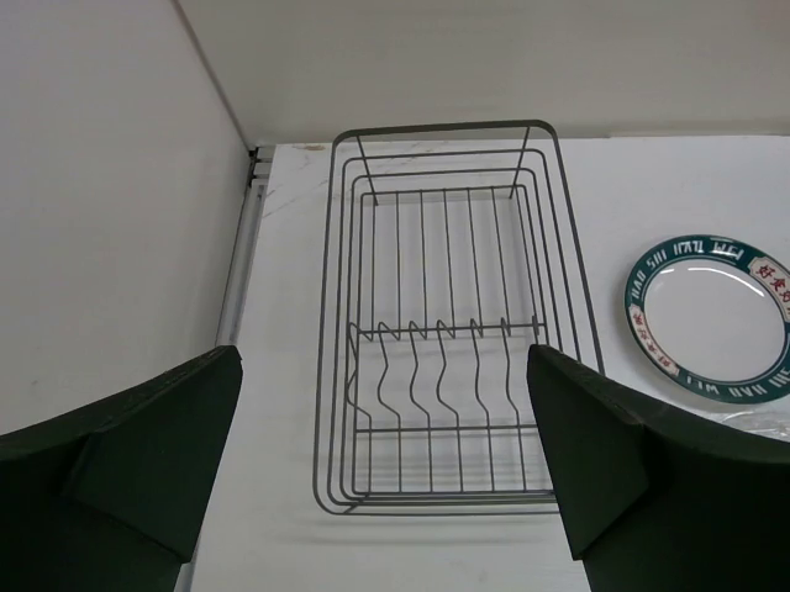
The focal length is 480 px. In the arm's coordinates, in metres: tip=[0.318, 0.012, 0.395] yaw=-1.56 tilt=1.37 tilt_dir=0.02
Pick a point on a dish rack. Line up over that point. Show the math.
Dish rack: at (453, 268)
Where the gripper would land: (418, 492)
Error right in the picture ~ 0.050 m
Error up in the picture ~ 0.252 m
Picture right, in the arm's axes = (cos(yaw), sin(yaw)) = (cos(-1.56), sin(-1.56)) = (0.011, -1.000)
Picture up, in the arm's axes = (-sin(yaw), cos(yaw)) = (1.000, 0.011)
Move = error right * picture right + error up * picture up = 0.050 * (0.011, -1.000) + 0.252 * (1.000, 0.011) = (0.253, -0.047) m
Target = tip + move = (0.318, 0.012) + (0.253, -0.047) = (0.571, -0.035) m
Distance to move = sqrt(0.253**2 + (-0.047)**2) = 0.257 m
Lined up before moving (within 0.02 m)? 0.257 >= 0.02, so no
